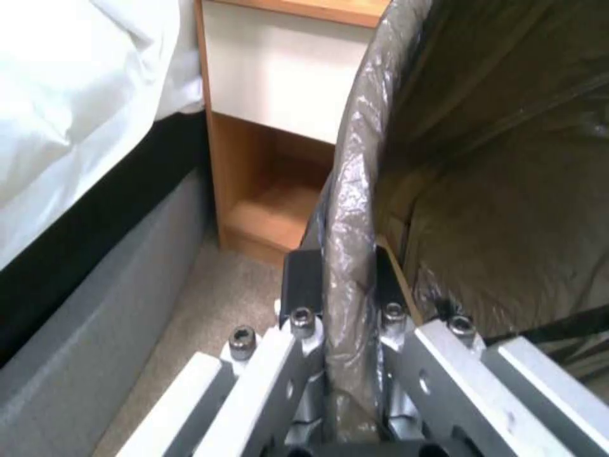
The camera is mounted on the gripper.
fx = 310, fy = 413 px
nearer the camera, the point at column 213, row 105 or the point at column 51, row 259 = point at column 51, row 259
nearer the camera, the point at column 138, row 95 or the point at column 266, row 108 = point at column 138, row 95
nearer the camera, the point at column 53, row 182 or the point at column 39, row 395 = point at column 53, row 182
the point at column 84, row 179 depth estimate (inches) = 14.8
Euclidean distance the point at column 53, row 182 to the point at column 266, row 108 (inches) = 13.2
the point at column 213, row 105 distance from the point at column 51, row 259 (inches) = 13.1
